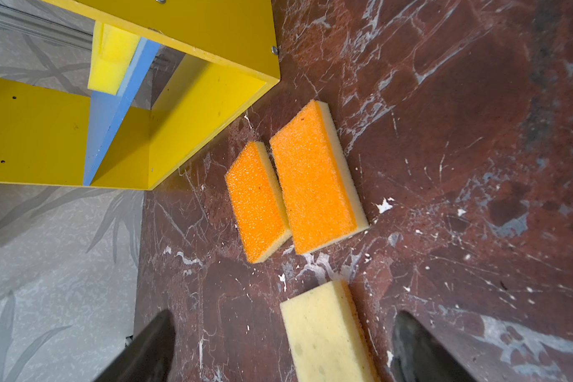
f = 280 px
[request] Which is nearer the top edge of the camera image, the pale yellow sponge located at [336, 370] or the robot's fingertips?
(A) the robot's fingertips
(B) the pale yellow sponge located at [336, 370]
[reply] (A)
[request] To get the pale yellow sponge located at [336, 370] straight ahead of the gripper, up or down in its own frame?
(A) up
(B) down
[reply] (B)
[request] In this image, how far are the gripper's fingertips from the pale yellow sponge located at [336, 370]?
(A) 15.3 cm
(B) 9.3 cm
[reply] (A)
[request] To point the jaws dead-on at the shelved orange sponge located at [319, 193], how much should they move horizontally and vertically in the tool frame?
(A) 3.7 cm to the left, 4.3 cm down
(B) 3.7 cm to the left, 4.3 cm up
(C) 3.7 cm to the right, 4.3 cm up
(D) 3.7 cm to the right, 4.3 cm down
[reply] (D)
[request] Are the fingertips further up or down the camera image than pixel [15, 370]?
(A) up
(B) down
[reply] (A)
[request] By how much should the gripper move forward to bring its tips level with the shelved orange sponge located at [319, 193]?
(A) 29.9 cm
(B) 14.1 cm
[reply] (B)
